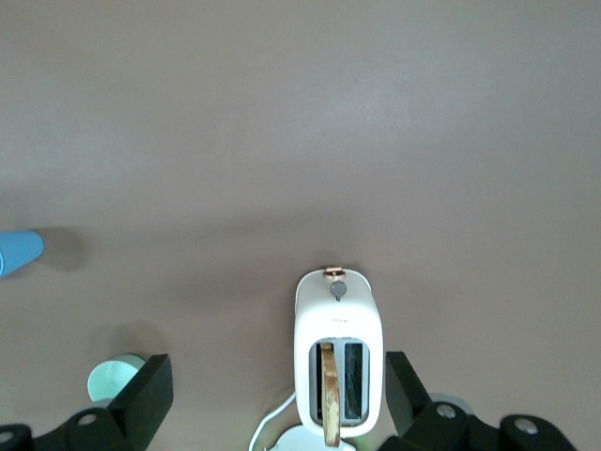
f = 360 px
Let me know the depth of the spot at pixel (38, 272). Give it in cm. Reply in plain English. From the lens, the spot at pixel (38, 272) is about 69.7 cm away.
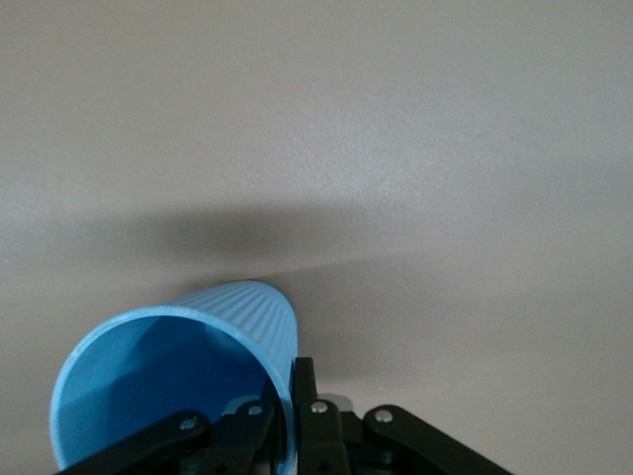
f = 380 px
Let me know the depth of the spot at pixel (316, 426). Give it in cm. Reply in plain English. From the lens, the spot at pixel (316, 426) is about 10.8 cm away.
